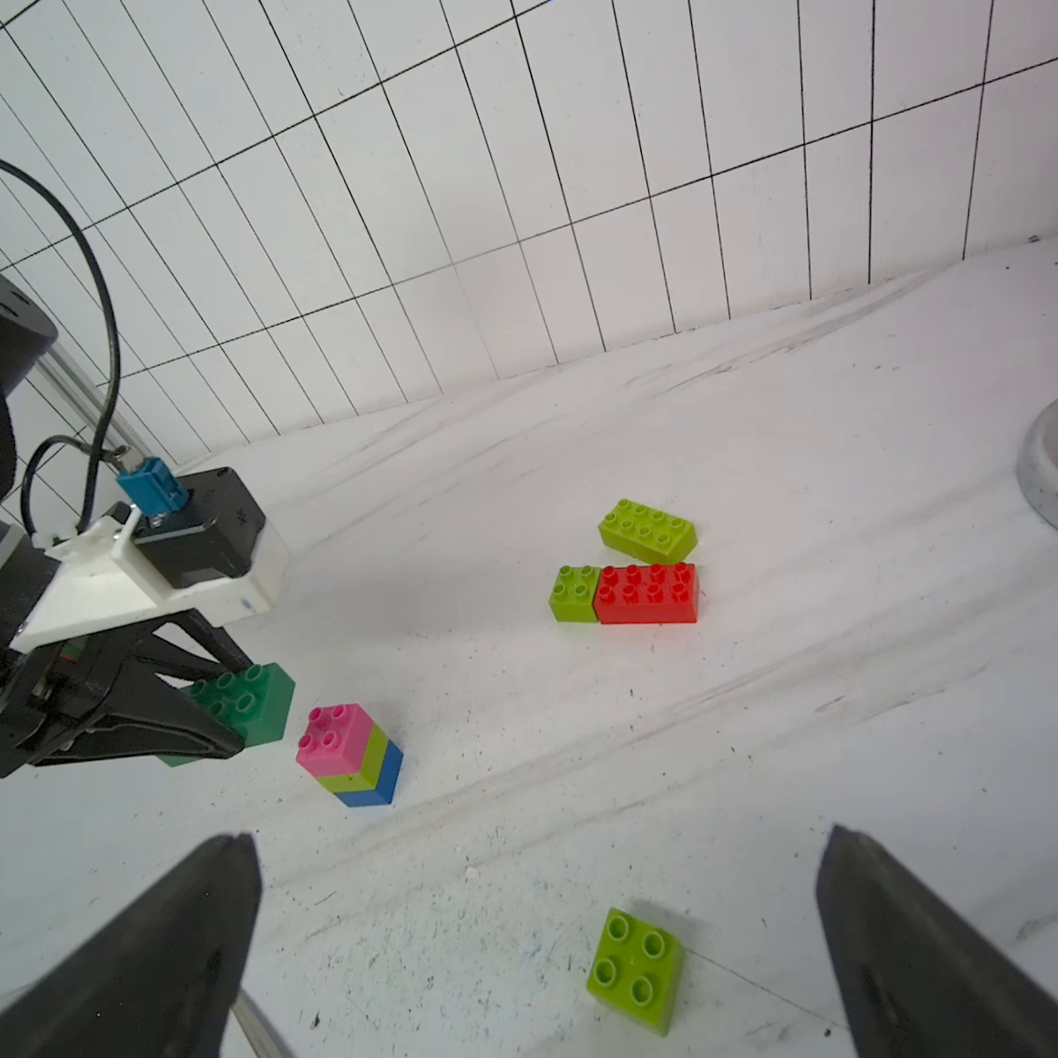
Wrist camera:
Question: Determine whether the lime long brick located at [646, 532] or the loose lime square is closer to the camera.
Answer: The loose lime square

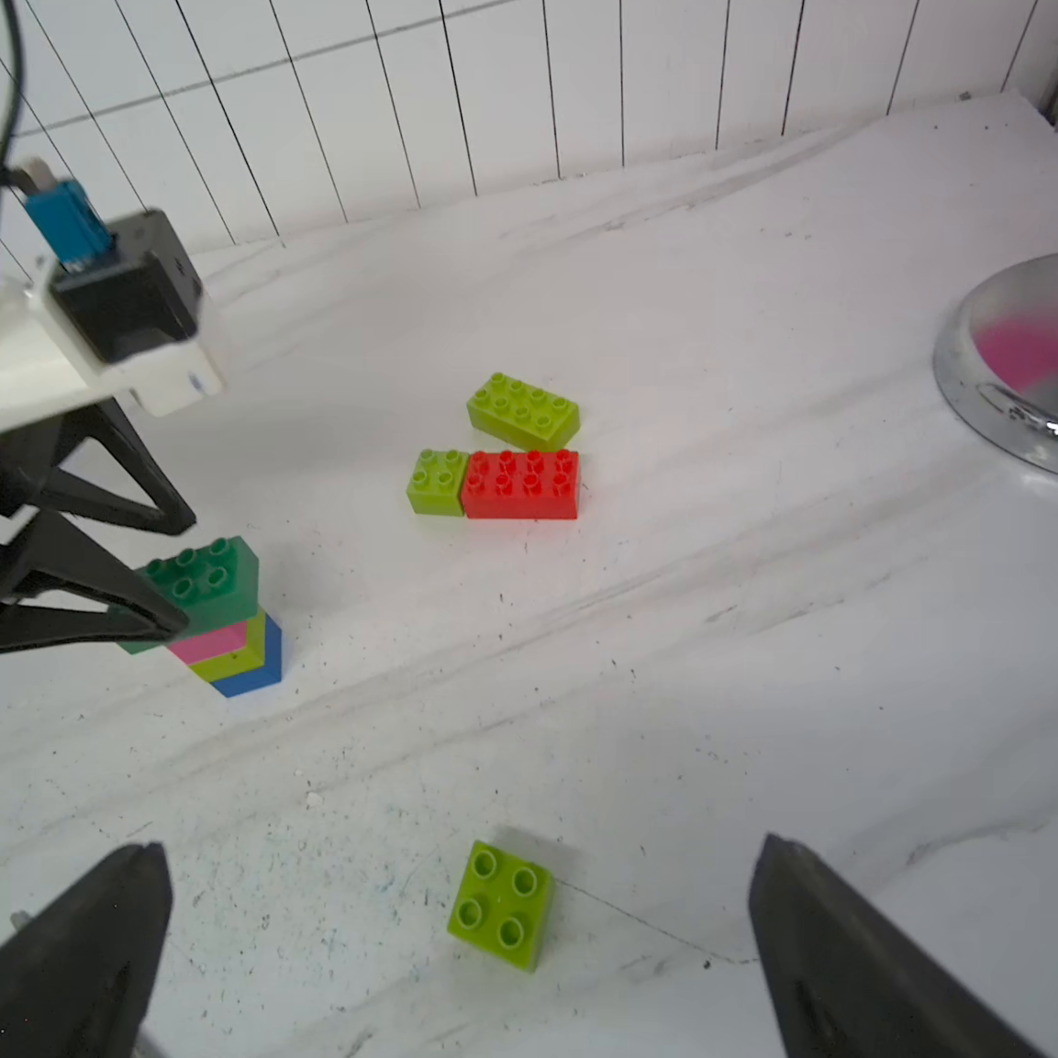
Question: Determine whether the loose lime square brick located at [503, 903] or the red rectangular brick located at [523, 484] is closer to the camera.
Answer: The loose lime square brick

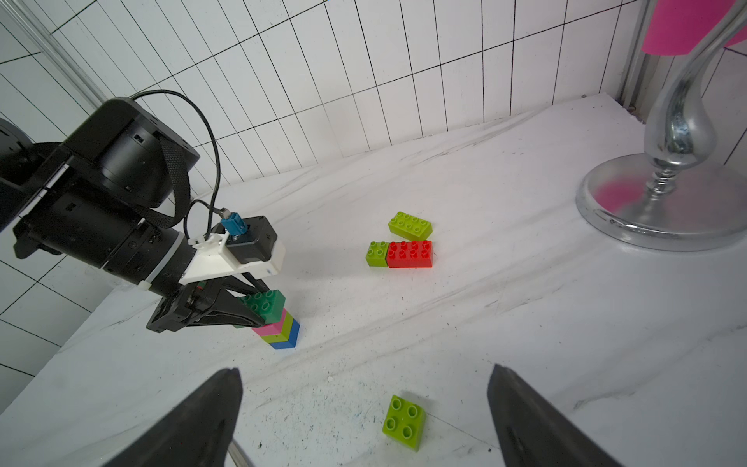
Question: Determine whether the lone lime square or the red brick is closer to the camera.
Answer: The lone lime square

